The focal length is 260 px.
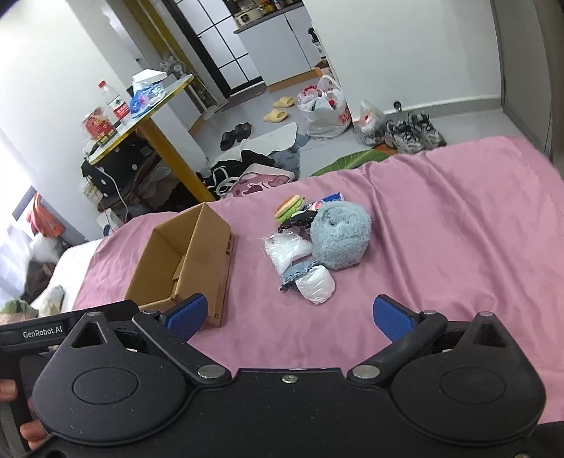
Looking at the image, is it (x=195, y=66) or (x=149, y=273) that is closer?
(x=149, y=273)

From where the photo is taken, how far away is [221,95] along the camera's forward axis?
2645 millimetres

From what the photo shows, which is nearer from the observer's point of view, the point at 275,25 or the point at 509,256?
the point at 509,256

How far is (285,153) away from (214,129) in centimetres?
119.3

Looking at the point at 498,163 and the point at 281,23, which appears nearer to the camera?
the point at 498,163

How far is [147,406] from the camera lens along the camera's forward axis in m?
0.040

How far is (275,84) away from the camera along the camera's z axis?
213.4cm

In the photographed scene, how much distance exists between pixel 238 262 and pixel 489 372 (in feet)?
1.309

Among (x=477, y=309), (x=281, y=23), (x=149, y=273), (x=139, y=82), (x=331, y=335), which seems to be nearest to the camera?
(x=477, y=309)

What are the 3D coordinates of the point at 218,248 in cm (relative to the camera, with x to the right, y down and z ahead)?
(-11.2, 2.5, 40.0)

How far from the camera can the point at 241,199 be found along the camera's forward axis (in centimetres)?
51.8

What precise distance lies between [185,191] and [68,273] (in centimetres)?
73.4

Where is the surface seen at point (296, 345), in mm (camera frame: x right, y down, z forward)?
(9, 134, 291)

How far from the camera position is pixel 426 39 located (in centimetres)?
80.4

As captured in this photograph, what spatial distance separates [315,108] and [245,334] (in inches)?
45.51

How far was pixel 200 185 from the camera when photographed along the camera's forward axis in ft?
3.679

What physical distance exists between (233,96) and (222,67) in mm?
373

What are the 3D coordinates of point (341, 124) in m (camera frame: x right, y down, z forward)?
(0.262, -0.552, 1.238)

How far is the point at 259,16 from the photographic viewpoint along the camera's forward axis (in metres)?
1.641

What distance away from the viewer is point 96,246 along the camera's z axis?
0.761 m

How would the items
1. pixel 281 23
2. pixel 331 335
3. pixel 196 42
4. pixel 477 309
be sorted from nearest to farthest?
pixel 477 309, pixel 331 335, pixel 281 23, pixel 196 42

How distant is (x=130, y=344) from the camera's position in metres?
0.075

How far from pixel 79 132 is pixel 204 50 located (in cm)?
183.1
